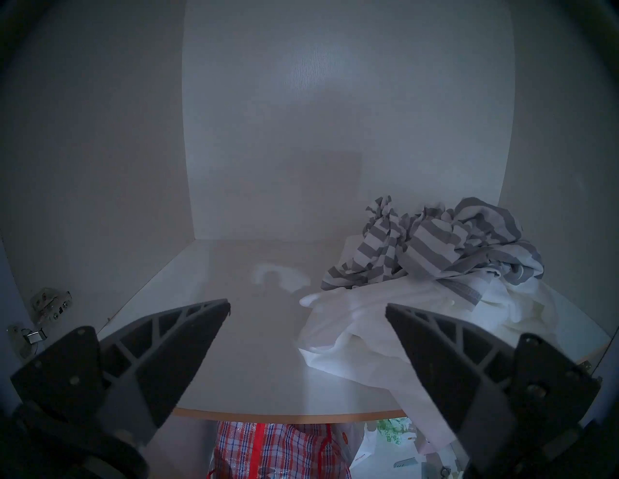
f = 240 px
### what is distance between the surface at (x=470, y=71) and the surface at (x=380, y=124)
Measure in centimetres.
Around 31.5 cm.

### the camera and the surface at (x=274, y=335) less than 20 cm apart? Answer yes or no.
No.

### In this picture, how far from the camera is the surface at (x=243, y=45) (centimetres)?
Around 50.2 cm.

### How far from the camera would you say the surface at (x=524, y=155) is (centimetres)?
Around 56.6 cm.

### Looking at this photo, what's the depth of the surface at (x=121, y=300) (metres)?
Around 0.373 m.

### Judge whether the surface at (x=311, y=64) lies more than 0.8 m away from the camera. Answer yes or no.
No.

